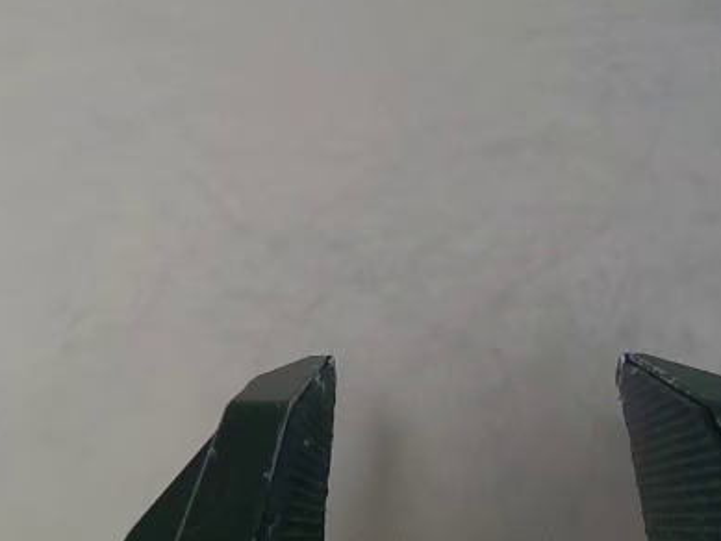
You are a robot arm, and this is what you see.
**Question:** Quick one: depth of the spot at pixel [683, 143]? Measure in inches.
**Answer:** Estimated at 6.6 inches.

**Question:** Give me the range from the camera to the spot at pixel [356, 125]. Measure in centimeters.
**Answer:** It's 18.0 centimeters away.

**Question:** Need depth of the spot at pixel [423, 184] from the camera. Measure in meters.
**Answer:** I'd say 0.166 meters.

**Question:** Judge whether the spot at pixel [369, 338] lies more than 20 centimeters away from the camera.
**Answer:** No

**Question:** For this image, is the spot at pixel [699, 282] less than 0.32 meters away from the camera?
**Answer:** Yes

